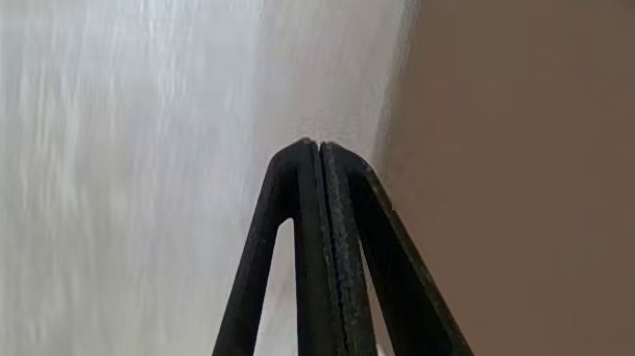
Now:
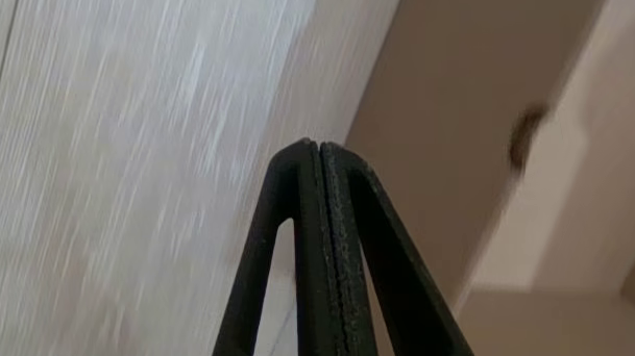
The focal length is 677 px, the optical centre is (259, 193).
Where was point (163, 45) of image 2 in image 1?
out of view
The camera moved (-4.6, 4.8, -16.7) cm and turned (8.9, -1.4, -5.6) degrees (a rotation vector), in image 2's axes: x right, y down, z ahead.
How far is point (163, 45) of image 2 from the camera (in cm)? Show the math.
In image 1: out of view, so can't triangulate
Estimated depth ≈ 32.7 cm
